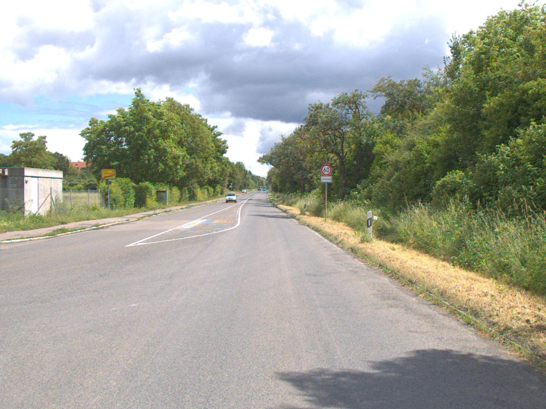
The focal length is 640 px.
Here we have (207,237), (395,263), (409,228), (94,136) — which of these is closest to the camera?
(395,263)

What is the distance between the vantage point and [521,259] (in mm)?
12017

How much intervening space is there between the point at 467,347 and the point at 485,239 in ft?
25.0

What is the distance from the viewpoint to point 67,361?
595cm

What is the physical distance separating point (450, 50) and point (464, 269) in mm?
14377

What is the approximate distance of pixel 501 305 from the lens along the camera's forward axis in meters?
8.40

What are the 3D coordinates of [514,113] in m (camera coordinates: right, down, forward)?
(7.66, -2.75, 20.17)

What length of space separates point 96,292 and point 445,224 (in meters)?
10.4

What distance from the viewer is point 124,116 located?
58288 mm

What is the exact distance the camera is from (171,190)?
3053 inches

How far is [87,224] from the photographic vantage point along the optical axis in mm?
32130

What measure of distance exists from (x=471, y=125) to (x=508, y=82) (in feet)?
5.92

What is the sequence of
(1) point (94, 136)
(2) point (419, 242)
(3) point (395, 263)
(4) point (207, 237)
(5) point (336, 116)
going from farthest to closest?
1. (1) point (94, 136)
2. (5) point (336, 116)
3. (4) point (207, 237)
4. (2) point (419, 242)
5. (3) point (395, 263)

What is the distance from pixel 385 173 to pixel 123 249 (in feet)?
66.0

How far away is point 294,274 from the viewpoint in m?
12.7

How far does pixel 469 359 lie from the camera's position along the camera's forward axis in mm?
6143

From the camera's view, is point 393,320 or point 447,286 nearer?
point 393,320

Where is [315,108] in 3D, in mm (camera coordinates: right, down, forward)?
(3171, -6755, 47097)

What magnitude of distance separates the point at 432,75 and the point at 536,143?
33.2 m

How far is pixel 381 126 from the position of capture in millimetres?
43260

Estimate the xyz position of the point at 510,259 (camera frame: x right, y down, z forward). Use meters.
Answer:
(4.56, 1.00, 12.22)

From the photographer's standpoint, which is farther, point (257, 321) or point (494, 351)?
point (257, 321)
